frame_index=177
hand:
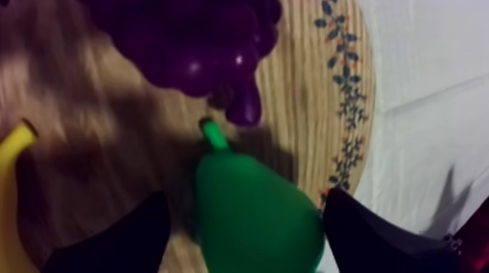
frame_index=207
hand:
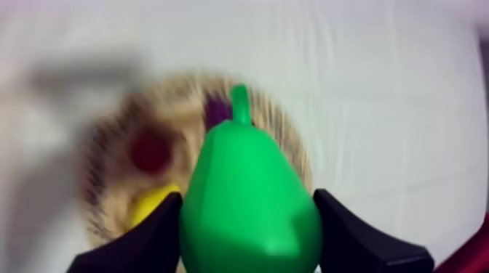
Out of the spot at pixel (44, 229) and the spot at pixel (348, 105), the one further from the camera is the spot at pixel (348, 105).
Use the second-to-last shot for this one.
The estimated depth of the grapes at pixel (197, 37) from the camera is 8.7 cm.
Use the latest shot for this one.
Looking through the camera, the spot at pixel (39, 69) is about 29.0 cm away.
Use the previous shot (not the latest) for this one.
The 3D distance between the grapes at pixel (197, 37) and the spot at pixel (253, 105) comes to 4.6 cm.
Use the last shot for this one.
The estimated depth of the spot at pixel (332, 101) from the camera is 44.9 cm.
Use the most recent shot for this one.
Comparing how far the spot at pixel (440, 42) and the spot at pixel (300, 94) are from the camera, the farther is the spot at pixel (440, 42).
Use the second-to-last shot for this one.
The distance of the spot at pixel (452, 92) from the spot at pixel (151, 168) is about 29.6 cm.
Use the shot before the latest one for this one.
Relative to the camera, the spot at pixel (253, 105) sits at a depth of 12.4 cm.
